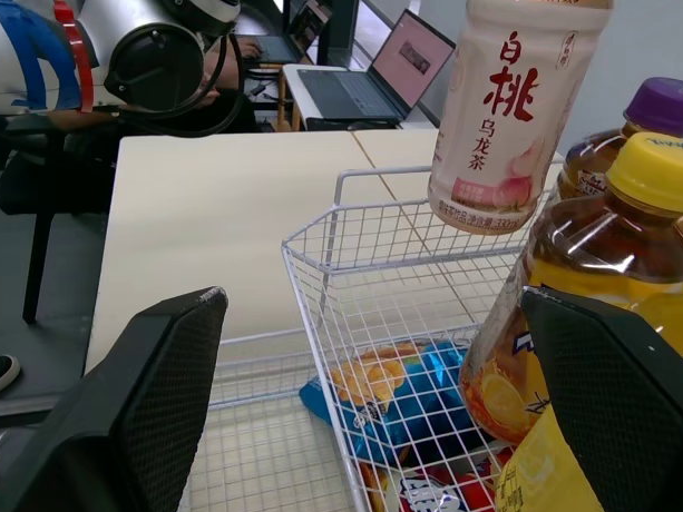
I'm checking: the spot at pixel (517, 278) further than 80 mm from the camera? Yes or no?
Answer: yes
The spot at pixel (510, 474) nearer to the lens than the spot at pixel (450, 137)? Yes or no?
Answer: yes
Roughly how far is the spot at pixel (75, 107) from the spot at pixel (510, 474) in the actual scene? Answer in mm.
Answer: 336 mm
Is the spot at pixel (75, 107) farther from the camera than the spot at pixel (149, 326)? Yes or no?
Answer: yes
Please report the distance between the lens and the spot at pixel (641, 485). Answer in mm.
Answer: 64 mm
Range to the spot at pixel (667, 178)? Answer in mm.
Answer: 137 mm
